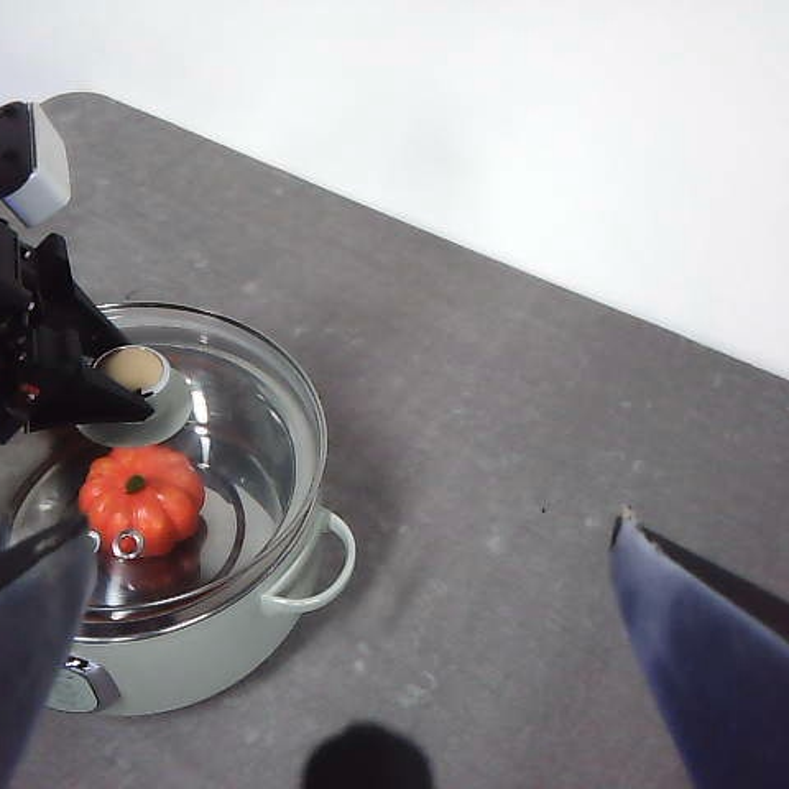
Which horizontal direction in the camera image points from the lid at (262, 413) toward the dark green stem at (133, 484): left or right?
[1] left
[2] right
[1]
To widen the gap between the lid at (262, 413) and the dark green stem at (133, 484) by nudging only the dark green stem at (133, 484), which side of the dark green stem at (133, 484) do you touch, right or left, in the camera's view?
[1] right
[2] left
[1]
